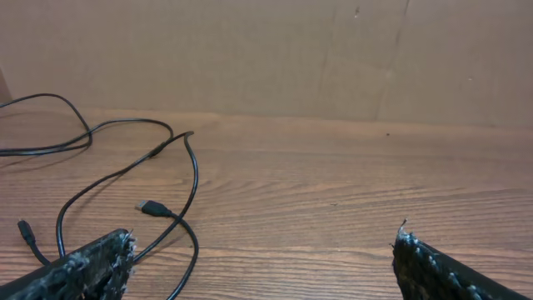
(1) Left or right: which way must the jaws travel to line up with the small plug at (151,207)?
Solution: left
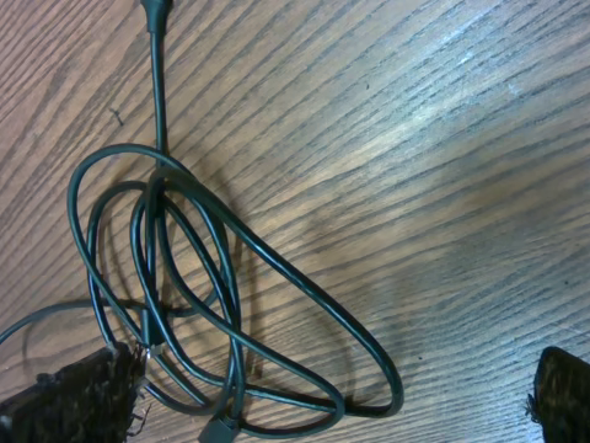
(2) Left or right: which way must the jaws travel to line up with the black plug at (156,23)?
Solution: left
